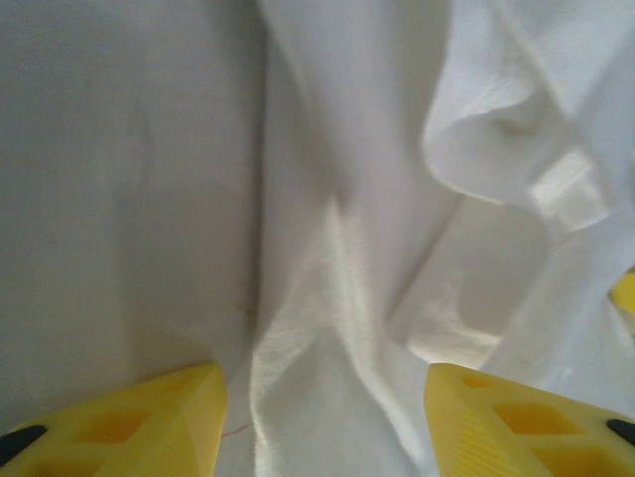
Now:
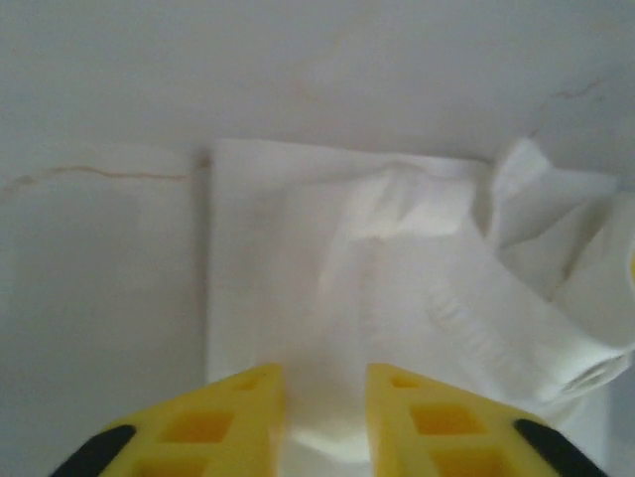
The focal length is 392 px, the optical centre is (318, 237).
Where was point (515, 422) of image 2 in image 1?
on the gripper
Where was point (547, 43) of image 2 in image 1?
out of view
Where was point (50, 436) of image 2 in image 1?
out of view
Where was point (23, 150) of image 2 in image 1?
out of view
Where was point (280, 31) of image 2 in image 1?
out of view
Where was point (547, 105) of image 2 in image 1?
out of view
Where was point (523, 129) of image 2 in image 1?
out of view
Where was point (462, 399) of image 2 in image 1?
on the gripper
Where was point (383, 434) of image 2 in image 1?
on the gripper
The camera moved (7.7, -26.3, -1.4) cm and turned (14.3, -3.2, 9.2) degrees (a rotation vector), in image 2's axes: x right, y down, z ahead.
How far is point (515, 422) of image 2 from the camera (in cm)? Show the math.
Same point in image 1: it moves with the camera, so can't triangulate
Depth by eye ≈ 6.3 cm
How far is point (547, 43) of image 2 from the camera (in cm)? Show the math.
Same point in image 1: out of view, so can't triangulate
Depth by eye ≈ 20.9 cm
